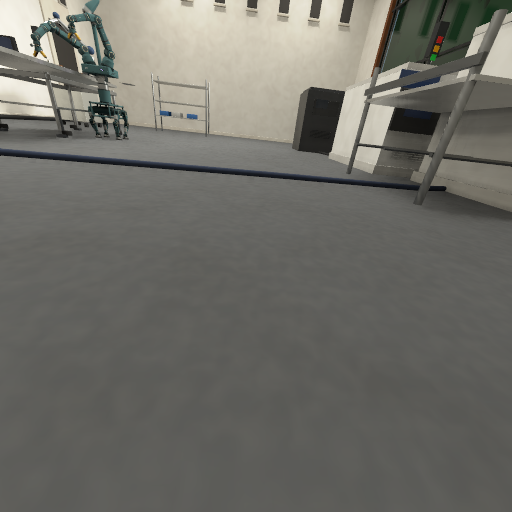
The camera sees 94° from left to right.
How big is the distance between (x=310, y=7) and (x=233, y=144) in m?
7.25

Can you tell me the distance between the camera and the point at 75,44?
328.4 cm

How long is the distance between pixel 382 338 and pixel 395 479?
0.27 meters

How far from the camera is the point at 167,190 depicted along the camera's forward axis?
143.6 cm

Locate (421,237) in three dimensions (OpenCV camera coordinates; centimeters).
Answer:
(81.4, -9.1, 115.6)

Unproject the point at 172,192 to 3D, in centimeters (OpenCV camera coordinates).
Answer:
(-50.0, -38.0, 140.8)

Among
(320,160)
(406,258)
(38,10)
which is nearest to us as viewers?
(406,258)

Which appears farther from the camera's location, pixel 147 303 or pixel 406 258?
pixel 406 258

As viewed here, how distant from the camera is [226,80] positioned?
9444 millimetres

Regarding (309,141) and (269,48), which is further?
(269,48)

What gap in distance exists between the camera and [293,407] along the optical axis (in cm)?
37.4

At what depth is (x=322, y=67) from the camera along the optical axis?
936.5 centimetres

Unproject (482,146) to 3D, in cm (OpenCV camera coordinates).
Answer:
(217.4, -105.1, 225.6)

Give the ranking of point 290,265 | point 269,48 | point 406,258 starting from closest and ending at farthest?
point 290,265, point 406,258, point 269,48

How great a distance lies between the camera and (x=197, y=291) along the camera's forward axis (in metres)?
0.61

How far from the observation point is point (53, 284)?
57.3cm

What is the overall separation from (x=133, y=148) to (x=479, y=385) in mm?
3714

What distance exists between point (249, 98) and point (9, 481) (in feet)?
38.31

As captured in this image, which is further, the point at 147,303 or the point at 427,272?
the point at 427,272

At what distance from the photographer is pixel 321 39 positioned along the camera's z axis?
8.96 metres

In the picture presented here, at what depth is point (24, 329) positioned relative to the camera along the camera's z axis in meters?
0.45

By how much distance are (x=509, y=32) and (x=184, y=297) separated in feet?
11.63

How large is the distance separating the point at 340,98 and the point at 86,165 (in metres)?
5.98
